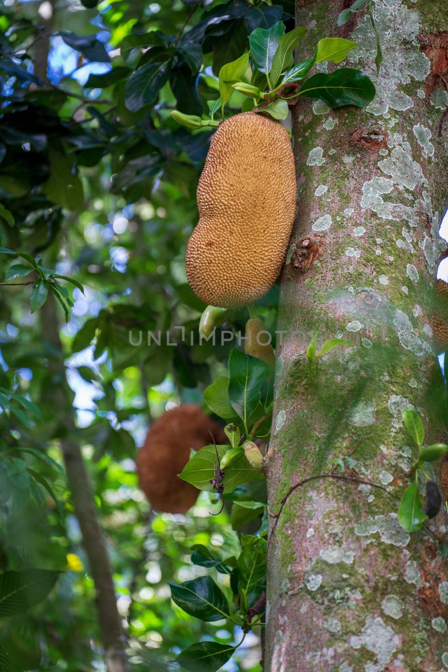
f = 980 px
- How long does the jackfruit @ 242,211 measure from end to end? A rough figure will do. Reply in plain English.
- I make the jackfruit @ 242,211 about 0.3 metres.
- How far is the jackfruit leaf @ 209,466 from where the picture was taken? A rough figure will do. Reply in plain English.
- Somewhere near 1.8 metres.
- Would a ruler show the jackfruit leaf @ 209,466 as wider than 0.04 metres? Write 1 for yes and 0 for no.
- 1
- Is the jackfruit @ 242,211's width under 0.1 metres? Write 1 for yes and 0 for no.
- 0
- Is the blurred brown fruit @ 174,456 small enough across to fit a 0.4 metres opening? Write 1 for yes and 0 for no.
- 1
